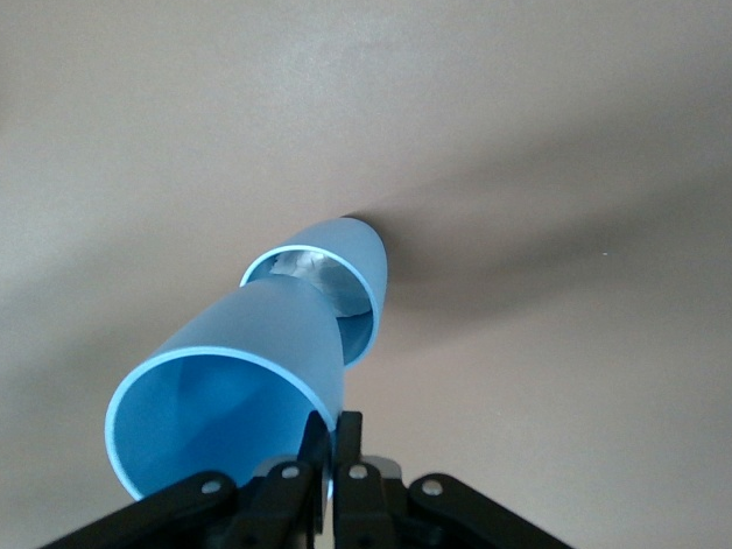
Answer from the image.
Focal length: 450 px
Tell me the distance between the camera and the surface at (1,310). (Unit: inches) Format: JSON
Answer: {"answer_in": 16.8}
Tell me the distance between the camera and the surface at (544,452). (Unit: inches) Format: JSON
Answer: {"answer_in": 14.6}
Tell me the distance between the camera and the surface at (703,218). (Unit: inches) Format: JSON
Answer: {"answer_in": 11.1}
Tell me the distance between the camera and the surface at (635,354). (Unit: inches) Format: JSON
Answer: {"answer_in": 12.8}
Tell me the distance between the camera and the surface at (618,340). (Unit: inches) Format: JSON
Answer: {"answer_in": 12.7}
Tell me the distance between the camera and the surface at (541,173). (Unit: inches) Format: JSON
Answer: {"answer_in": 11.5}
